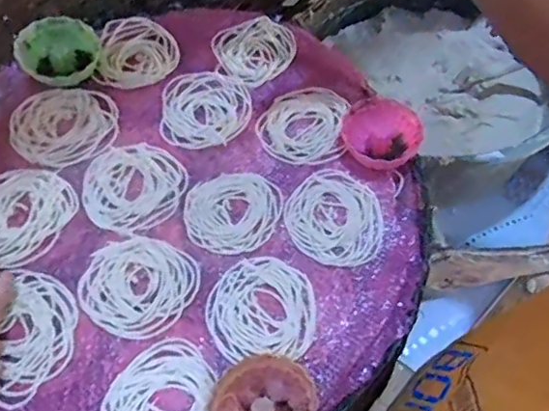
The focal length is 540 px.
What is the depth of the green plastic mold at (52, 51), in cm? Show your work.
Edge pixels: (12, 48), (101, 48)
Physical span ≈ 7.3 cm
Span in pixels = 101 − 12 = 89 px
Distance from the camera = focal length × physical span / span in pixels = 540 × 7.3 / 89 = 44.3 cm
